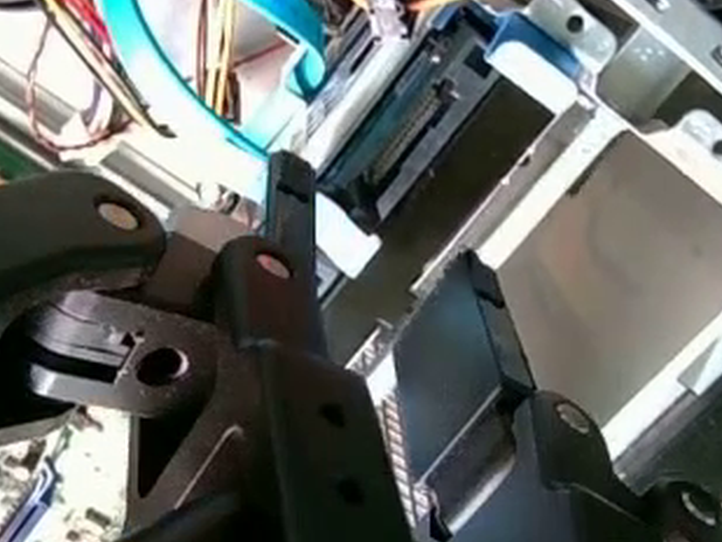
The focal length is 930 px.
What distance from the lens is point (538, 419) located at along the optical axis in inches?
4.64

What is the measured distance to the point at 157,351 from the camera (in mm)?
111

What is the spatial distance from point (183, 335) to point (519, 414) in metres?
0.045

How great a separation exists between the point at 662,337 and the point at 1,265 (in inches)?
5.96

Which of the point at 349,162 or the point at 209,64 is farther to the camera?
the point at 209,64

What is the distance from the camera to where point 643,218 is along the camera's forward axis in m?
0.260

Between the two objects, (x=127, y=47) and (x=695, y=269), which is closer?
(x=127, y=47)

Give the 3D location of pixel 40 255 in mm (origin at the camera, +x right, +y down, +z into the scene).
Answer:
(-33, -2, 93)

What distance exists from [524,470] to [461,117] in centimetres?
8.0

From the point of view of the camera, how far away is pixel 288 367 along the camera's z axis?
93 millimetres

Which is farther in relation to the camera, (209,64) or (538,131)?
(209,64)

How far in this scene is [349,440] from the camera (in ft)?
0.288

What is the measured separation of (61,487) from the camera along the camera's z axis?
0.360m

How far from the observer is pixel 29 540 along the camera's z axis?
368 mm

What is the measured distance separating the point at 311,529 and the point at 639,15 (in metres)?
0.110

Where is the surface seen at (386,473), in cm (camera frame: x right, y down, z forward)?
(0.2, 1.9, 8.7)

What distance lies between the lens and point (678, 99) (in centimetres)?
17.2

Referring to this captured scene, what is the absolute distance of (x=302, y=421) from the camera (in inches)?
3.41

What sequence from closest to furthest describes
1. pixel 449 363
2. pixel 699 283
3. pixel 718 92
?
1. pixel 449 363
2. pixel 718 92
3. pixel 699 283

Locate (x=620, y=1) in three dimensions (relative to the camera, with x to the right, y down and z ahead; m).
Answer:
(0.041, -0.043, 0.151)

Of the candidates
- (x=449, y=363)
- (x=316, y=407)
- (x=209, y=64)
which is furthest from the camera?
(x=209, y=64)

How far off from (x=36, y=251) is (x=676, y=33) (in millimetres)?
109
